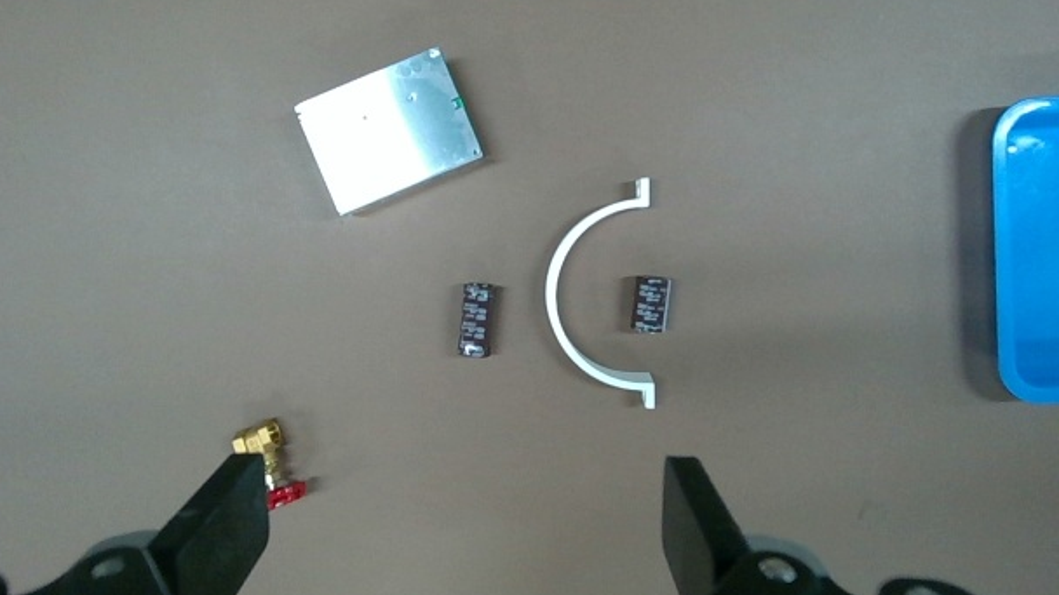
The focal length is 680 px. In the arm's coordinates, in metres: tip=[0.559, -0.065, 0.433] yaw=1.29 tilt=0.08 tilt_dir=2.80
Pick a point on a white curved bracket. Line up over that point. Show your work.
White curved bracket: pixel (631, 380)
Going straight down, the gripper lands at: (494, 308)
Offset right in the picture ≈ 0.118 m
Offset up in the picture ≈ -0.066 m
Picture right, in the arm's axes = (cos(yaw), sin(yaw)) = (cos(1.29), sin(1.29)) = (0.277, 0.961)
Picture up, in the arm's axes = (-sin(yaw), cos(yaw)) = (-0.961, 0.277)
Move = offset right × picture right + offset up × picture up = 0.118 × (0.277, 0.961) + (-0.066) × (-0.961, 0.277) = (0.096, 0.095) m
New position = tip + move = (0.559, -0.065) + (0.096, 0.095) = (0.655, 0.030) m
Distance to move = √(0.096² + 0.095²) = 0.135 m
Lined up already (within 0.02 m)? 0.135 ≥ 0.02, so no
